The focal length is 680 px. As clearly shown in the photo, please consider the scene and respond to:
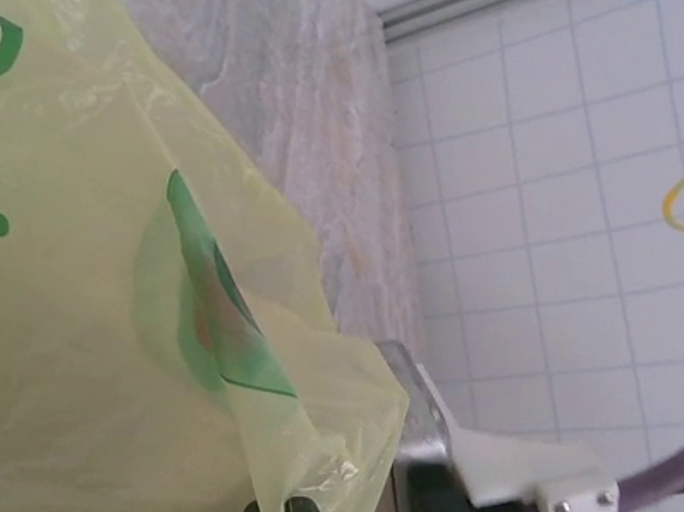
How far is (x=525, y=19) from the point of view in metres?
0.81

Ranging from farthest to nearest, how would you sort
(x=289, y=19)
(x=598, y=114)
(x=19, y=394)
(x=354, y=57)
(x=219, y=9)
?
(x=598, y=114)
(x=354, y=57)
(x=289, y=19)
(x=219, y=9)
(x=19, y=394)

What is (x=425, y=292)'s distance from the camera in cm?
81.9

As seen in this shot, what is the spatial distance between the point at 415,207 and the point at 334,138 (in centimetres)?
24.7

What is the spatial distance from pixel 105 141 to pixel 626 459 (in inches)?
26.78

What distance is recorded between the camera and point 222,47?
462mm

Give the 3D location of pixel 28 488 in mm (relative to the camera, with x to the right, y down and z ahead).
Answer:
(-89, 66, 180)

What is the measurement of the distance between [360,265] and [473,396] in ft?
0.89

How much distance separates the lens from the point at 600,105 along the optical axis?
30.42 inches

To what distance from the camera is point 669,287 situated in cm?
72.7

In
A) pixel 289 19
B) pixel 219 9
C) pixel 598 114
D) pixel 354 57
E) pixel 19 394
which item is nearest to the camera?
pixel 19 394

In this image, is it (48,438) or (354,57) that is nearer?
(48,438)

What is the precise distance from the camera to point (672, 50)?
750 millimetres

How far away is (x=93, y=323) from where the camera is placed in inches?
7.66

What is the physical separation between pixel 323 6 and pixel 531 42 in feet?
0.92

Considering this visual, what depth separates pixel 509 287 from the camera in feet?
2.58

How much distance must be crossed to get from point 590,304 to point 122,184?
643 millimetres

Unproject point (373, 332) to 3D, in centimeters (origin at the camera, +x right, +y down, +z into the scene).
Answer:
(2.8, 7.1, 62.1)

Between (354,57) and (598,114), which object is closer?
(354,57)

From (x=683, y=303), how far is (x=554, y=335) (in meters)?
0.13

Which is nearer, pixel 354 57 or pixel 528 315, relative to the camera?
pixel 354 57

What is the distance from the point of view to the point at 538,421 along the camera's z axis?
0.76 metres

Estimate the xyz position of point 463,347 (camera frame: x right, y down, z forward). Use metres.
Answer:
(0.139, 0.107, 0.794)
